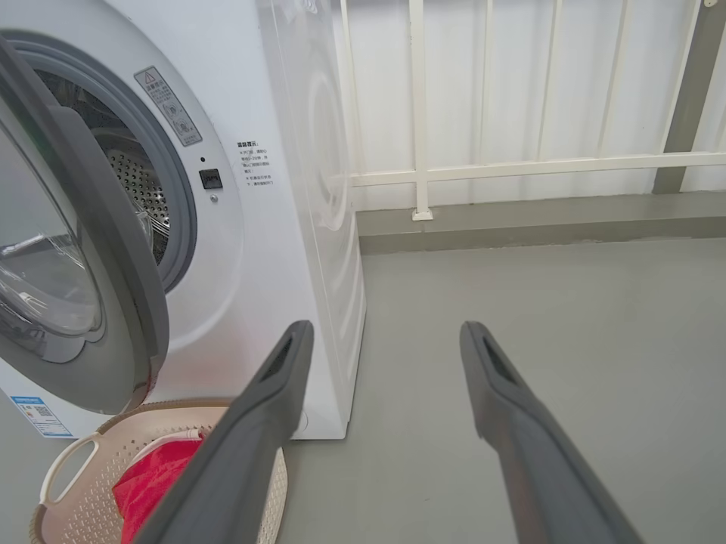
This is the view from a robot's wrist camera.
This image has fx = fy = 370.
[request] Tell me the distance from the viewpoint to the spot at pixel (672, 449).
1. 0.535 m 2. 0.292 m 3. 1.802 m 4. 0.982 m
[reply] 1.
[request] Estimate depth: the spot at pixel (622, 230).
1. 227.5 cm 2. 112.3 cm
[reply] 2.
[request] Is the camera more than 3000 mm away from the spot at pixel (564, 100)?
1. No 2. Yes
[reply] 1.
